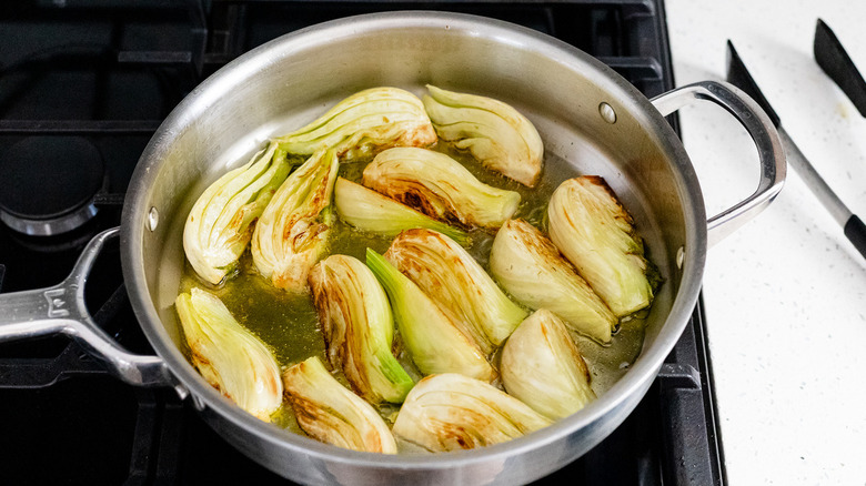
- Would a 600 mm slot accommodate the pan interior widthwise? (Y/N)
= Y
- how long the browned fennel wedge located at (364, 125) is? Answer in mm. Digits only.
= 82
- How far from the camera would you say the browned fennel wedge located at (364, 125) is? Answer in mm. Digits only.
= 732
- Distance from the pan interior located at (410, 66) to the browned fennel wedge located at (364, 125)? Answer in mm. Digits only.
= 43
